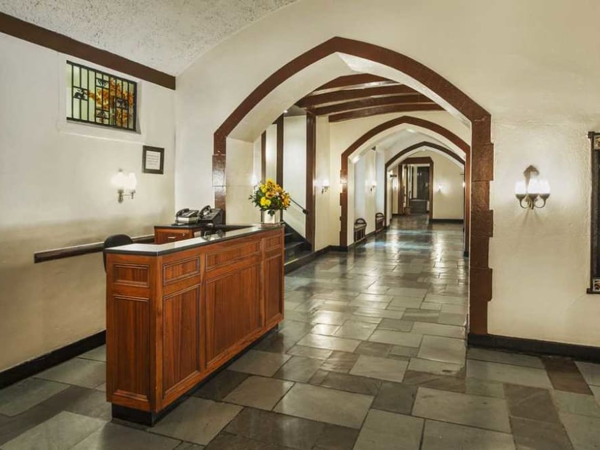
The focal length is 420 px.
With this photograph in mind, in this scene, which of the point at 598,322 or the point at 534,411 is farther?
the point at 598,322

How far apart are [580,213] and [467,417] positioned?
2.12m

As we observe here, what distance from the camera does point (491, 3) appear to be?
375 cm

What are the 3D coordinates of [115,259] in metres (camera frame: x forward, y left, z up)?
(2.65, 1.15, -0.21)

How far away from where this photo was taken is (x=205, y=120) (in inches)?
201

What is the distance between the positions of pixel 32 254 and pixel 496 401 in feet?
12.3

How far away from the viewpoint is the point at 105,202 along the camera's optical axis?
4.21 m

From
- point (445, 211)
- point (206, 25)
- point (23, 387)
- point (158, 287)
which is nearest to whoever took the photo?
point (158, 287)

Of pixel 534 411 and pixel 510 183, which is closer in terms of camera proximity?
pixel 534 411

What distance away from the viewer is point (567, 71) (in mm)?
3561

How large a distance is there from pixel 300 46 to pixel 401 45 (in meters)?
1.13

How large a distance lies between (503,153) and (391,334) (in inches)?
80.5

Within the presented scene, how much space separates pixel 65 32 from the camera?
3753 millimetres

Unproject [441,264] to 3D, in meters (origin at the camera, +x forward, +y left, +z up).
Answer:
(8.19, -2.78, -0.78)

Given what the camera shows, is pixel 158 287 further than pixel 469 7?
No

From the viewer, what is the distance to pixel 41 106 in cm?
359

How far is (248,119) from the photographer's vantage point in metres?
5.07

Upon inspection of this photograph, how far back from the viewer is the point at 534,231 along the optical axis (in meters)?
3.73

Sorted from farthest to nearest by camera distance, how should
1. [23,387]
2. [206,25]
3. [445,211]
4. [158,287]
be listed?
[445,211], [206,25], [23,387], [158,287]

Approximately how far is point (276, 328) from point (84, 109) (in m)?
2.87

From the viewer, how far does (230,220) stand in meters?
5.24

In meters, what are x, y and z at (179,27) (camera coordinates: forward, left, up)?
(4.45, 1.26, 2.06)

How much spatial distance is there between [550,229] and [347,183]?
647cm
